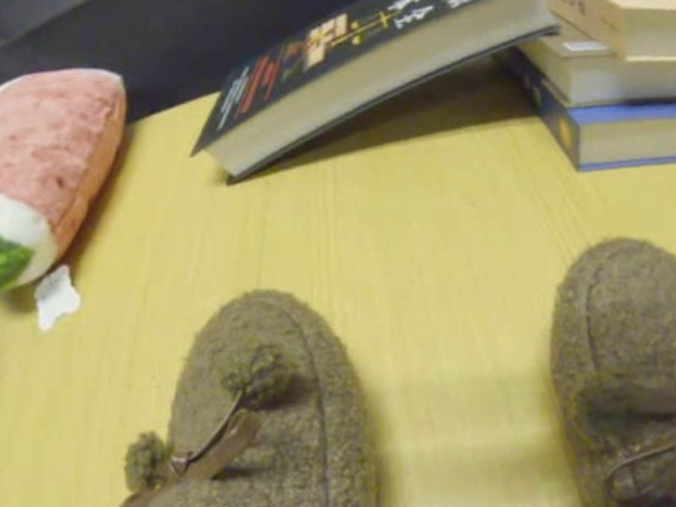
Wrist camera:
- The plush toy at pixel <20, 179> or the pale wooden tabletop at pixel <439, 238>, farther from camera?
(A) the plush toy (B) the pale wooden tabletop
- A
- Which is further into the scene, the surface at <249, 65> or the surface at <117, 228>?
(A) the surface at <249, 65> (B) the surface at <117, 228>
- A
- Camera-to-surface at <665, 98> range?
(A) 263 mm (B) 983 mm (C) 1902 mm (D) 508 mm
- A
- From where the camera stands, is the surface at <377, 332> or the surface at <478, 421> closer?
(A) the surface at <478, 421> (B) the surface at <377, 332>
- A
- What distance is the surface at <65, 413> from the camera at?
(A) 146 mm (B) 84 mm (C) 254 mm
- C
- Range to the surface at <151, 20>?
(A) 582 mm (B) 852 mm
- A
